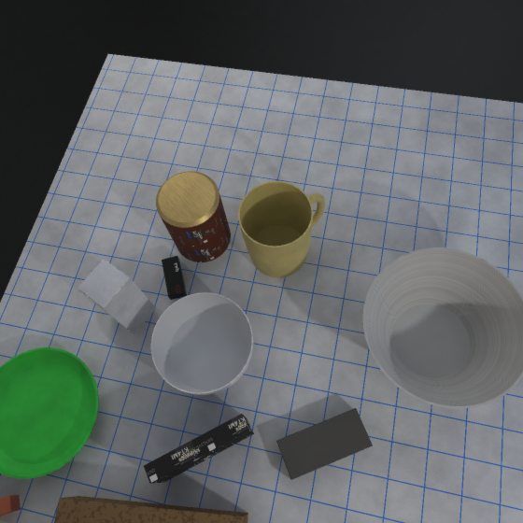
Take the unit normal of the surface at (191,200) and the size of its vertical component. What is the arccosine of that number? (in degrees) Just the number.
0
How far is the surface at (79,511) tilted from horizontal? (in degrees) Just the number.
0
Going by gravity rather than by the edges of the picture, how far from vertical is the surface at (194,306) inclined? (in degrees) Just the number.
14
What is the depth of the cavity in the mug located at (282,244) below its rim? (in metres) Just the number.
0.099
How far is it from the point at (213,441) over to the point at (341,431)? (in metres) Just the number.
0.141
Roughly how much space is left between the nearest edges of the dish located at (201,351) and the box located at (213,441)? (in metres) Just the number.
0.035
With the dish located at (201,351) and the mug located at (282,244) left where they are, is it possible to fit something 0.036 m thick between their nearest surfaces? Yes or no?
Yes
